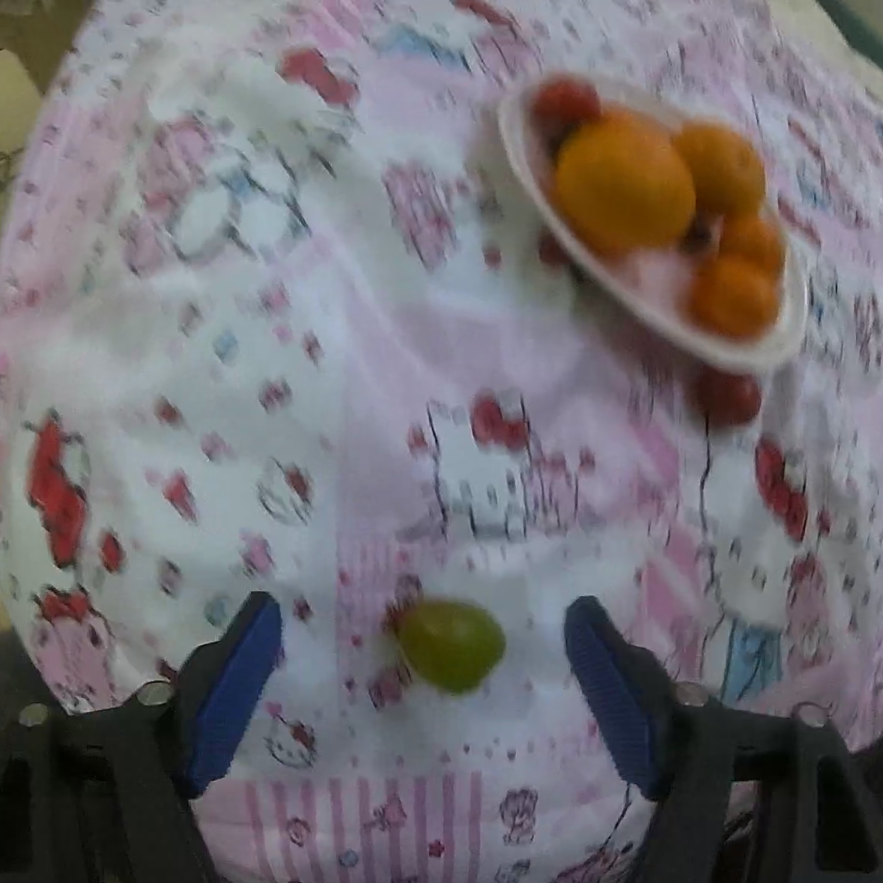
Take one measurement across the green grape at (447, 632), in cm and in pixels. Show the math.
True size ≈ 2.8 cm
Endpoints: (412, 673), (472, 603)
Apparent size = √((472 − 412)² + (673 − 603)²) = 92 px
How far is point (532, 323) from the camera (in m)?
0.17
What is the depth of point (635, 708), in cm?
7.0
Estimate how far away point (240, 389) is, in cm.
13.5
